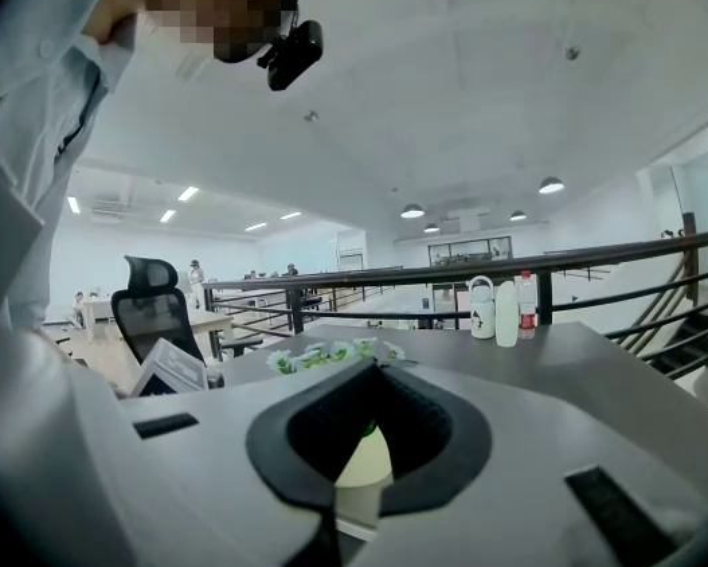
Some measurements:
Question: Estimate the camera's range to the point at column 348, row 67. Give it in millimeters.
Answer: about 1720mm

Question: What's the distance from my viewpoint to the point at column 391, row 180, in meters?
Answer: about 4.876m

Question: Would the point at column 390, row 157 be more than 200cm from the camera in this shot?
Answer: yes

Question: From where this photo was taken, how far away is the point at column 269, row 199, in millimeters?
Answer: about 2963mm

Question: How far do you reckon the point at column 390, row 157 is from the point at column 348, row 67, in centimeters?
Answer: about 234.4cm

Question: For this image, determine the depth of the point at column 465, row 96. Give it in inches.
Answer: about 80.3in

